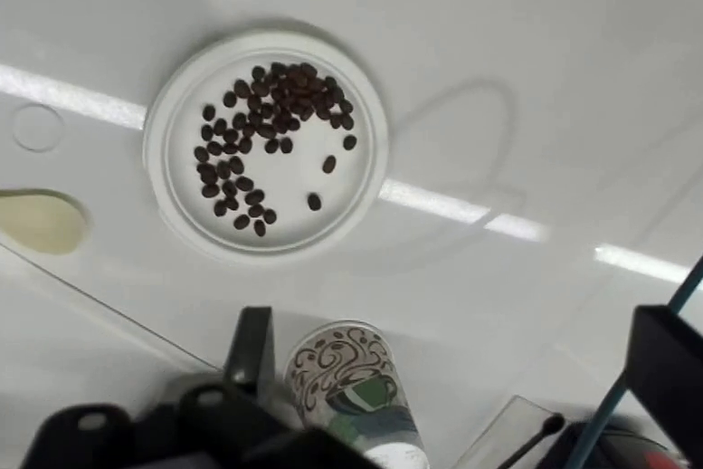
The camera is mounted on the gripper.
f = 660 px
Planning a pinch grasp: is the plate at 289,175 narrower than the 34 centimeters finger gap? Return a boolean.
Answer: true
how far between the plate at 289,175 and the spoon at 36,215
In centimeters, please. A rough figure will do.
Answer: 16 centimeters
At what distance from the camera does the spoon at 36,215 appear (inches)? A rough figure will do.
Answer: 16 inches
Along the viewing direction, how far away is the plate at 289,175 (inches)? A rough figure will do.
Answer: 17 inches
